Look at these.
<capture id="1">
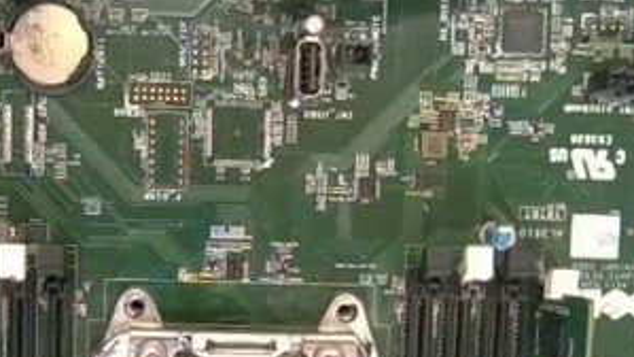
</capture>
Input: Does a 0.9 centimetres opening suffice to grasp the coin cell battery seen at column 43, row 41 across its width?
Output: No.
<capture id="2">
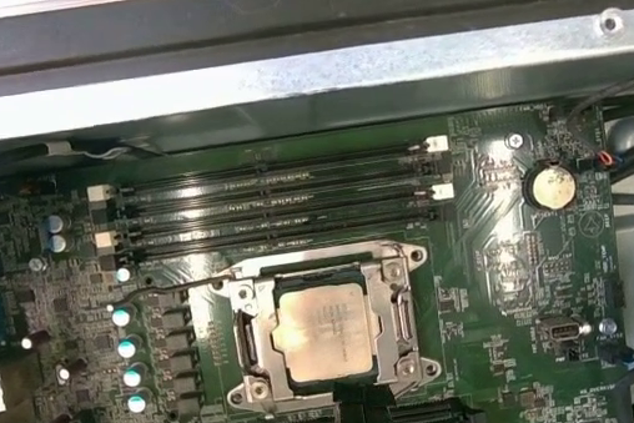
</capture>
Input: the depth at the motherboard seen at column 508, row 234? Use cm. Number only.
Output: 23.7
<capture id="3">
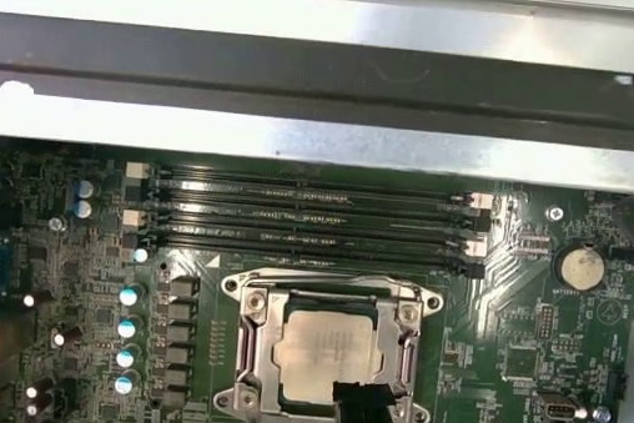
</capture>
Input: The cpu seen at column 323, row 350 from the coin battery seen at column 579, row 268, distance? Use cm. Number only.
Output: 12.5
